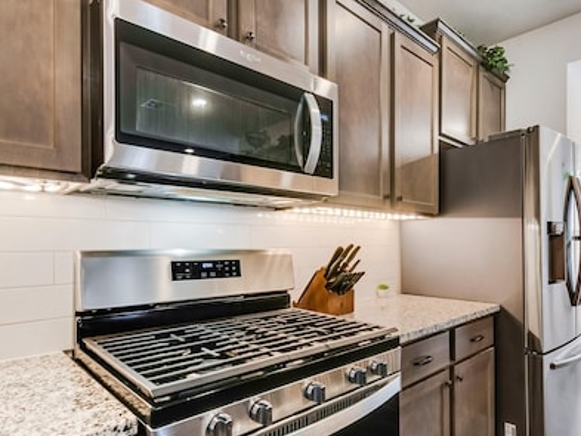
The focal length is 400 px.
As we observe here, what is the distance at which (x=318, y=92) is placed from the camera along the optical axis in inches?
59.8

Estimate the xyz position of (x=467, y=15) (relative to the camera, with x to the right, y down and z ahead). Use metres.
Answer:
(1.30, -1.47, 2.86)

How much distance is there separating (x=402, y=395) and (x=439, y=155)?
1466mm

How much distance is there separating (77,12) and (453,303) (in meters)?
1.91

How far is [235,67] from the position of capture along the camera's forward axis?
1.31 metres

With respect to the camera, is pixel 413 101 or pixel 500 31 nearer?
pixel 413 101

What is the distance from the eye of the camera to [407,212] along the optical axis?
2.10 m

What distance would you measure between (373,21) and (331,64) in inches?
16.9

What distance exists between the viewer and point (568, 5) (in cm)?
264

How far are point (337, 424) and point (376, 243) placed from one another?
143cm

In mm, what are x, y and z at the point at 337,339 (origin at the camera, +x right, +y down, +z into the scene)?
(145, 360, 1152)

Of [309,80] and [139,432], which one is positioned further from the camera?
[309,80]

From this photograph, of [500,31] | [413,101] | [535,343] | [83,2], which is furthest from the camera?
[500,31]

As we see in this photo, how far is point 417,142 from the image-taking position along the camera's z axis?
2.16m

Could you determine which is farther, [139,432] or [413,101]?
[413,101]

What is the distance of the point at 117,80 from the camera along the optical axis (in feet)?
3.60

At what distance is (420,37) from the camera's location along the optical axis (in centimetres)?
221

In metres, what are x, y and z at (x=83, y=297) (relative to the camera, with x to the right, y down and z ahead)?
(-0.60, 0.24, 1.28)

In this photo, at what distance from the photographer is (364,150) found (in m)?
1.87

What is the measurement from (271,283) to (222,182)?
565 mm

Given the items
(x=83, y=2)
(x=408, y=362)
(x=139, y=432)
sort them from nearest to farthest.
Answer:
1. (x=139, y=432)
2. (x=83, y=2)
3. (x=408, y=362)

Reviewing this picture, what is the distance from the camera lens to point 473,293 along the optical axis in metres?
2.05

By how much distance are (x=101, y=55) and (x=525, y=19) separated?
3013mm
